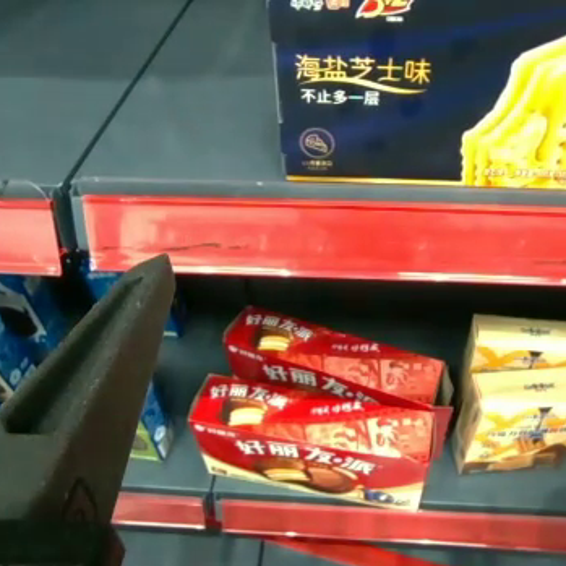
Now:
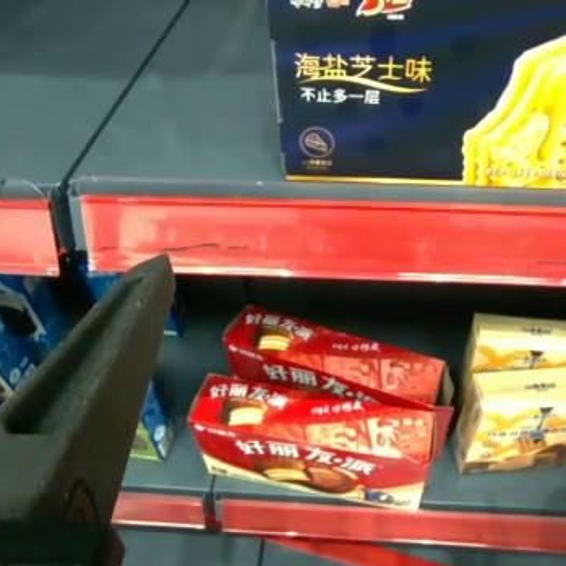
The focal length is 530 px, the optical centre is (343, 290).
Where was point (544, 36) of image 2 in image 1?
[541, 38]
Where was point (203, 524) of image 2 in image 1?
[203, 524]
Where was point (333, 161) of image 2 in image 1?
[333, 161]
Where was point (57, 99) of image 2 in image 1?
[59, 101]
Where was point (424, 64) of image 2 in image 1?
[423, 65]
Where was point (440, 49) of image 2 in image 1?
[438, 50]
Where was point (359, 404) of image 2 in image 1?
[358, 404]
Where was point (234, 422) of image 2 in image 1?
[234, 422]
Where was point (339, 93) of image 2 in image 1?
[339, 94]
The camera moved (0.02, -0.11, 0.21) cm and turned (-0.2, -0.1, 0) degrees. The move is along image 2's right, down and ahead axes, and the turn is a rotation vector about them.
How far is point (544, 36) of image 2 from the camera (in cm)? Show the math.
In image 1: (541, 38)
Lens distortion: small
Without the rotation = (541, 38) rotated by (0.2, 0.1, 0) degrees = (542, 36)
Disparity in x = 542 - 544 = -2 px, too small to triangulate
Depth ≈ 21.4 cm
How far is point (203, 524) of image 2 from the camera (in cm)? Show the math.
In image 1: (203, 524)
Lens distortion: small
Without the rotation = (203, 524) rotated by (0.2, 0.1, 0) degrees = (204, 522)
Disparity in y = 522 - 524 = -2 px, too small to triangulate
Depth ≈ 59.6 cm
